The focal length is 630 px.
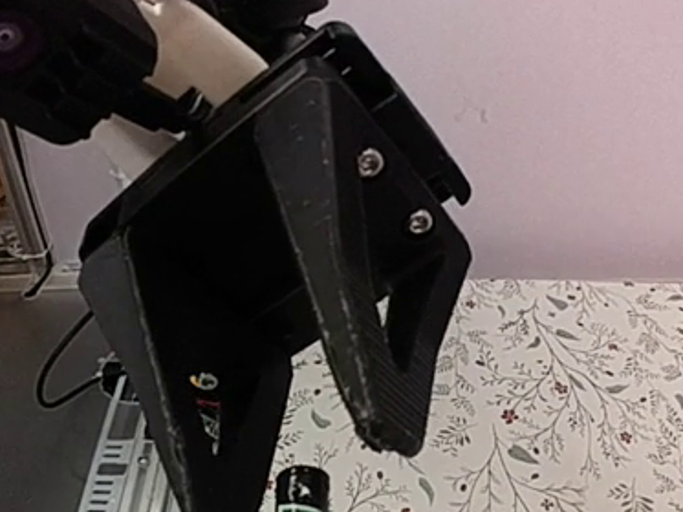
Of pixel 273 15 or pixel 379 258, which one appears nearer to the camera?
pixel 379 258

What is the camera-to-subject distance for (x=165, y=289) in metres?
0.15

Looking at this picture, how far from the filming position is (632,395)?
62.1 centimetres

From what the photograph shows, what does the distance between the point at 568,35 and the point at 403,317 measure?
64.7cm

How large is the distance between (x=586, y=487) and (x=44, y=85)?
0.56 m

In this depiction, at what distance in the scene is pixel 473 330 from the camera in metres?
0.71

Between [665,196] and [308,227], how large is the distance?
81.9cm

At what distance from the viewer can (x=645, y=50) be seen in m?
0.68

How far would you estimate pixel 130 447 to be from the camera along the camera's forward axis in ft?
1.85

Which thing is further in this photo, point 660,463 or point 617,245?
point 617,245

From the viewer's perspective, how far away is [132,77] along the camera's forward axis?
0.13 meters

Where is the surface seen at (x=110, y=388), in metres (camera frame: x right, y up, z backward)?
(-0.247, -0.140, -0.627)

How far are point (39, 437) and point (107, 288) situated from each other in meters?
0.52

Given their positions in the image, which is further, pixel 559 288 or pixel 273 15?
pixel 559 288

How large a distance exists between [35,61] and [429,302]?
10.0 cm

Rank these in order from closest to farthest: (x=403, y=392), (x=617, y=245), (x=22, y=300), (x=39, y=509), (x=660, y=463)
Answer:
(x=403, y=392)
(x=39, y=509)
(x=660, y=463)
(x=22, y=300)
(x=617, y=245)

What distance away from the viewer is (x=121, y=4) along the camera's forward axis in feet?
0.40

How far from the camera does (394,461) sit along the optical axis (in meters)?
0.56

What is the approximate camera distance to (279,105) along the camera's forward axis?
0.446 feet

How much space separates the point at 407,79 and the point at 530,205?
23.8cm

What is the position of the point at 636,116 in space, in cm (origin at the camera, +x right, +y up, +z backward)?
(37.4, 18.4, -72.6)

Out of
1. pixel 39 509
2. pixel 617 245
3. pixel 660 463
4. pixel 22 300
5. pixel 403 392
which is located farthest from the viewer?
pixel 617 245

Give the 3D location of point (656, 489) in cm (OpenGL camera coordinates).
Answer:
(30.7, -21.5, -52.0)
